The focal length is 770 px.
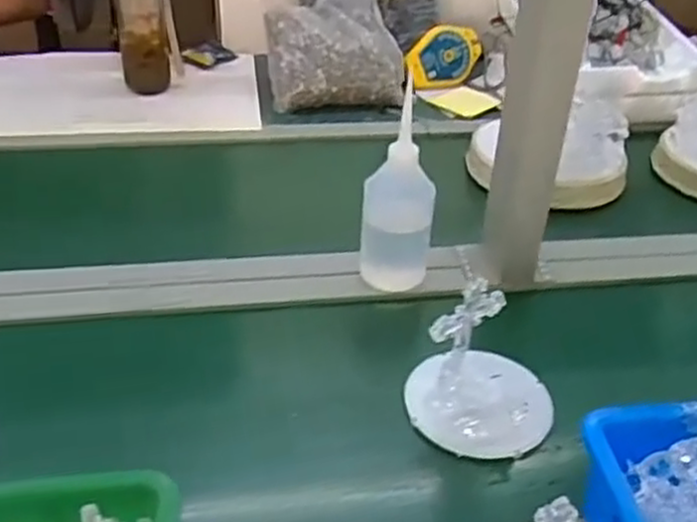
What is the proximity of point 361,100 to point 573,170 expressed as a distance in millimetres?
392

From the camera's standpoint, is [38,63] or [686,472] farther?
[38,63]

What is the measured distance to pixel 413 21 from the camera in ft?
4.287

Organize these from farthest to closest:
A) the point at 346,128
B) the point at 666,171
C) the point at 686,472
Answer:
the point at 346,128 > the point at 666,171 > the point at 686,472

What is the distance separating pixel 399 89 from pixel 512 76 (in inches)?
19.92

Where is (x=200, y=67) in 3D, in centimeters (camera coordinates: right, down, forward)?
(-25.5, -33.2, 134.5)

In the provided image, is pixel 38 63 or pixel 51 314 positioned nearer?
pixel 51 314

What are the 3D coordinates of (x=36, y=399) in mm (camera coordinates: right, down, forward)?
(-385, 171, 961)

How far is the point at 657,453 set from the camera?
55.7 centimetres

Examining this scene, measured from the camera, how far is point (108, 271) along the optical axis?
0.952 metres

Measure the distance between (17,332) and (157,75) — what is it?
19.82 inches

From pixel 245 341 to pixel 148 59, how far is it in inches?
20.91

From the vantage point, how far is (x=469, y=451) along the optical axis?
2.154ft

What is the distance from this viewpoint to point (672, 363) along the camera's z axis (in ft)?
4.077

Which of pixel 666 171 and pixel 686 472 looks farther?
pixel 666 171

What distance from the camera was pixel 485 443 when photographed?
0.660 meters

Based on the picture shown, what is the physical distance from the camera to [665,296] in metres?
1.200

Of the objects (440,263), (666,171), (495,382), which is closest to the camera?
(495,382)

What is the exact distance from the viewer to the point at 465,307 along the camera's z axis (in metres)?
0.674

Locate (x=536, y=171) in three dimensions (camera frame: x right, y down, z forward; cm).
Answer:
(18.9, -9.0, 77.3)

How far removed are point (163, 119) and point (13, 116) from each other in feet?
0.725

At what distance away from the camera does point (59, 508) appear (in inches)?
20.24

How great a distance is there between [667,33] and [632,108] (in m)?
0.249
